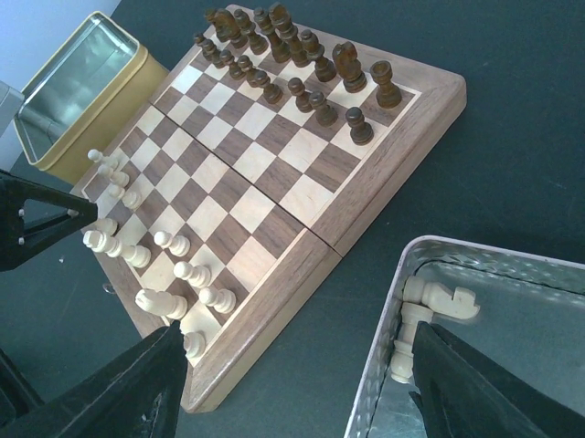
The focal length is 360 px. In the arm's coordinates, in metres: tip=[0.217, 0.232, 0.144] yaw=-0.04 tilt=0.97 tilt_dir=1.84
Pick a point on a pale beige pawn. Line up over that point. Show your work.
Pale beige pawn: pixel (177, 244)
Spot straight below the gripper: (378, 365)
Gap right in the picture ≈ -0.145 m
Gap up in the picture ≈ 0.090 m
Picture right, in the arm's axes = (cos(yaw), sin(yaw)) = (cos(-0.04), sin(-0.04)) = (0.999, -0.040)
Picture up, in the arm's axes = (-sin(yaw), cos(yaw)) = (0.040, 0.999)
Move = gap right × picture right + gap up × picture up = -0.145 × (0.999, -0.040) + 0.090 × (0.040, 0.999) = (-0.141, 0.096) m
Goal = tip + move = (0.217, 0.232) + (-0.141, 0.096) = (0.076, 0.328) m
Distance to move = √((-0.141)² + 0.096²) = 0.171 m
Lined up already (within 0.02 m)? 0.171 ≥ 0.02, so no
